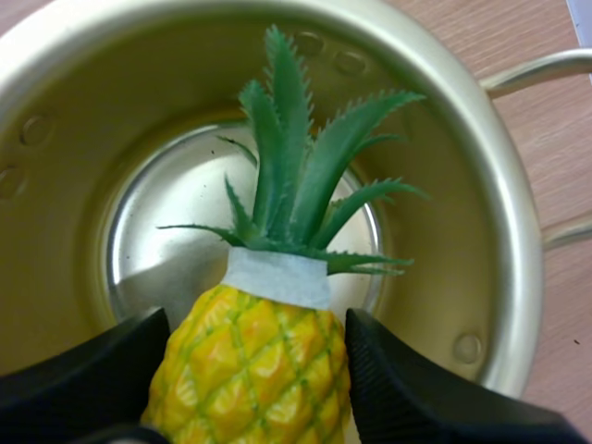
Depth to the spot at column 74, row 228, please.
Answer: From the viewpoint of this photo, the spot at column 74, row 228 is 13.4 cm away.
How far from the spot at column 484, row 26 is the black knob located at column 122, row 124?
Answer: I don't see the black knob anywhere in the frame.
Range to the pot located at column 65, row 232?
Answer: The pot located at column 65, row 232 is at a depth of 13.0 cm.
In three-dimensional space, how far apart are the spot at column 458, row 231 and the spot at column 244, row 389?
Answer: The actual distance between the spot at column 458, row 231 and the spot at column 244, row 389 is close to 8.4 cm.
